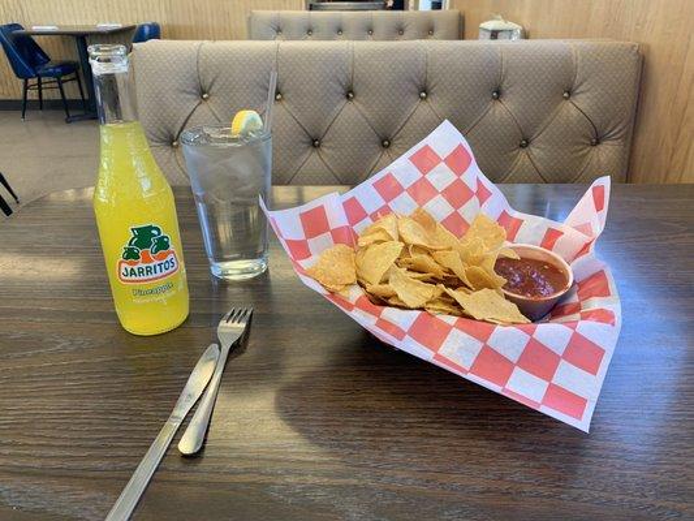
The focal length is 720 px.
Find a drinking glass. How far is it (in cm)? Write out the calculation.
Pixel: (231, 197)
Opposite edges: (220, 125), (241, 279)
Size in the image = √((241 − 220)² + (279 − 125)²) = 155 px
Actual size ≈ 15.8 cm
Distance from the camera = focal length × actual size / size in the image = 720 × 15.8 / 155 = 73.4 cm
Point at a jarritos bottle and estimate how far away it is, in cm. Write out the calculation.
Pixel: (134, 209)
Opposite edges: (103, 44), (155, 334)
Size in the image = √((155 − 103)² + (334 − 44)²) = 295 px
Actual size ≈ 24.5 cm
Distance from the camera = focal length × actual size / size in the image = 720 × 24.5 / 295 = 59.8 cm
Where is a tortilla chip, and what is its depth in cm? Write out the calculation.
Pixel: (488, 306)
Opposite edges: (447, 292), (529, 321)
Size in the image = √((529 − 447)² + (321 − 292)²) = 87 px
Actual size ≈ 7.0 cm
Distance from the camera = focal length × actual size / size in the image = 720 × 7.0 / 87 = 57.9 cm
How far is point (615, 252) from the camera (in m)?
0.784
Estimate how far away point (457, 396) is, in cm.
57.2
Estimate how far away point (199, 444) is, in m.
0.524
